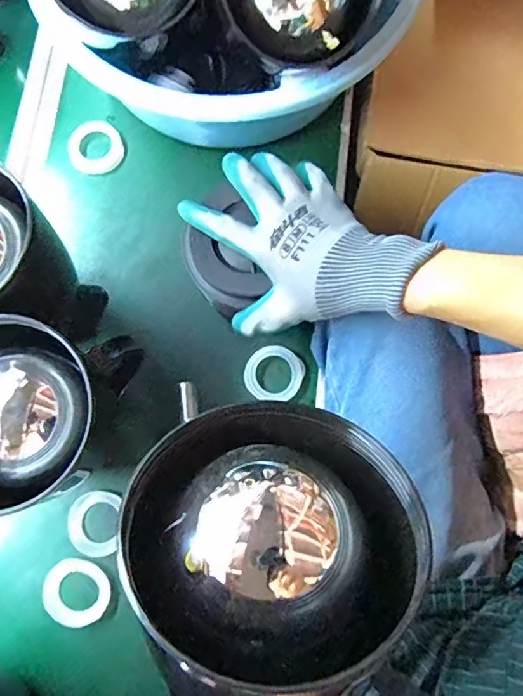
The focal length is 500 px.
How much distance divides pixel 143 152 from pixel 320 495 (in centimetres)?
45.6

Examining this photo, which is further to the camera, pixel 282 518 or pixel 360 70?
pixel 360 70

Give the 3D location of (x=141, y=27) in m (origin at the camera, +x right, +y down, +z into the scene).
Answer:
(-0.098, -0.260, 0.403)

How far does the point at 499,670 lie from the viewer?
36.3 cm

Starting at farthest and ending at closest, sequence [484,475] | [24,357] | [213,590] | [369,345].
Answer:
[484,475]
[369,345]
[24,357]
[213,590]

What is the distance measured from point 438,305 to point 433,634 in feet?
0.842

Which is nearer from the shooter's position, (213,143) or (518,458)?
(518,458)

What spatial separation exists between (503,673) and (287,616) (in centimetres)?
23.6

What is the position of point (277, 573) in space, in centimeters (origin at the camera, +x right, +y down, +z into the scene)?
(0.7, 10.4, 23.2)

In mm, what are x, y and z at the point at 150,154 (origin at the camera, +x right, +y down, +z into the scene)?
(-125, -217, 559)

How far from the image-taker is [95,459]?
1.608ft

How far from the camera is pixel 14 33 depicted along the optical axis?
0.617 metres

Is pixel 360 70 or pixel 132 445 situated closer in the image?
pixel 360 70

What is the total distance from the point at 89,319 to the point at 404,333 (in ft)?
1.036

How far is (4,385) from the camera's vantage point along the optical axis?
36.3cm

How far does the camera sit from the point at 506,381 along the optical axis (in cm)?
43.8

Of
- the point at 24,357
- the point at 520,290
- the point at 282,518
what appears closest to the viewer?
the point at 282,518

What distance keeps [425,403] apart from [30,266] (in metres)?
0.392

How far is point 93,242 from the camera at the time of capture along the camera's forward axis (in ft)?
1.767

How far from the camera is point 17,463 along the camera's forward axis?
1.118 feet

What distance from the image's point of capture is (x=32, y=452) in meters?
0.352

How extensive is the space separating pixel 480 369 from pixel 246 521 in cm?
30.6

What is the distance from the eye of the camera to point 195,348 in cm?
55.4
